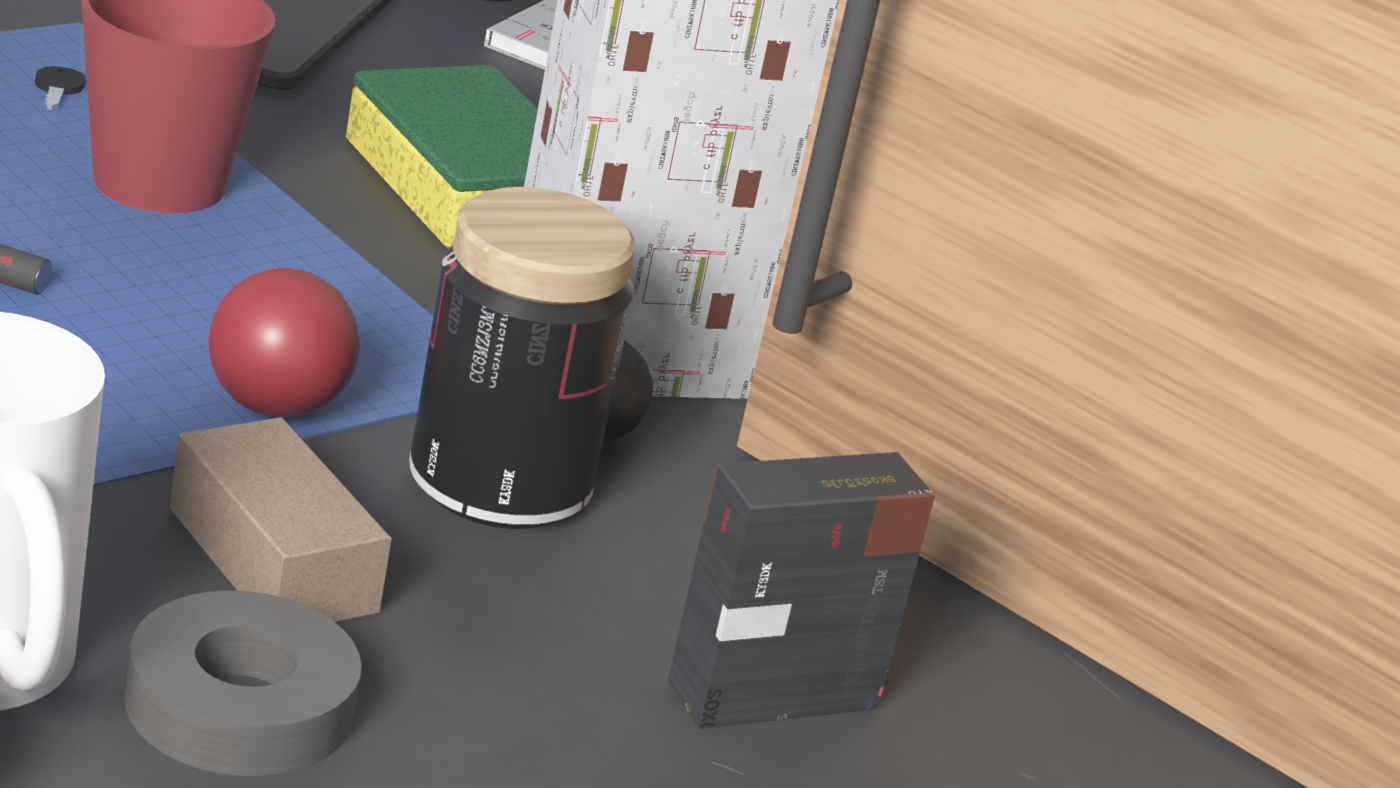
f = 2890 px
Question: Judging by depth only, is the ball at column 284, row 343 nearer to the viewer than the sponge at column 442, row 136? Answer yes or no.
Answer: yes

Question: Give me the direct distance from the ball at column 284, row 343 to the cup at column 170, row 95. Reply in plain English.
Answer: Estimated: 0.169 metres.

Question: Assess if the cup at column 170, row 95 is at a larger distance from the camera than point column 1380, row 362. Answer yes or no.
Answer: yes

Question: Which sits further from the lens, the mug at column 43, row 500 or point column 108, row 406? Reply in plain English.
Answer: Point column 108, row 406 lies farther out.

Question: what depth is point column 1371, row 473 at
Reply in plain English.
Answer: About 0.924 metres.

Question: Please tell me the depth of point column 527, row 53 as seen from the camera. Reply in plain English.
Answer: Looks like 1.385 metres.

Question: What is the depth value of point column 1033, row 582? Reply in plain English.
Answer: Close to 1.024 metres.

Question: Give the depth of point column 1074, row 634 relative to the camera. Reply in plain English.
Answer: That's 1.018 metres.

